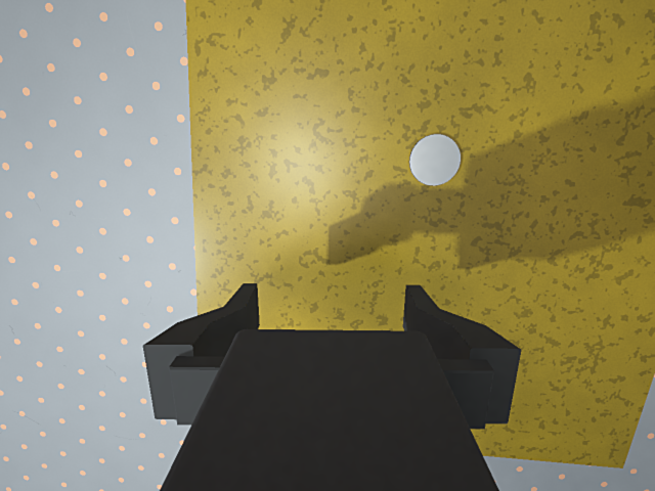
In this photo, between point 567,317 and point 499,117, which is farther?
point 567,317

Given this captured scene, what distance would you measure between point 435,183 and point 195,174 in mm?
122

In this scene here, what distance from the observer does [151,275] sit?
0.661 feet

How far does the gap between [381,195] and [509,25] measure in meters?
0.09

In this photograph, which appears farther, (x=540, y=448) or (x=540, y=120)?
(x=540, y=448)

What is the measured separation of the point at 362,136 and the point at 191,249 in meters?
0.11

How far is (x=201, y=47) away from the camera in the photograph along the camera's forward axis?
0.17 m

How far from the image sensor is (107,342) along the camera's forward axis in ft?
0.70

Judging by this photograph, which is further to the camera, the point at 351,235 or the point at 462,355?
the point at 351,235

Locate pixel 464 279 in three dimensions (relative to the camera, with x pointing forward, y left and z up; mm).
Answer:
(192, -73, -18)

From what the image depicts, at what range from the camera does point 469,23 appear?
0.16 m

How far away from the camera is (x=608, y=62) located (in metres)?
0.16

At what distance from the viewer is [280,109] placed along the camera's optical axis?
0.17 m

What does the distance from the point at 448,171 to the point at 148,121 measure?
15.2 centimetres

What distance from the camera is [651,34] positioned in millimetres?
159

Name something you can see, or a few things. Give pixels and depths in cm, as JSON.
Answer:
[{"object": "coin", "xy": [435, 160], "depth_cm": 17.5}]

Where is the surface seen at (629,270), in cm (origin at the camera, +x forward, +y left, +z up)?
(18.6, -15.7, -1.3)

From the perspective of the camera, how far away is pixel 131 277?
20.2 centimetres
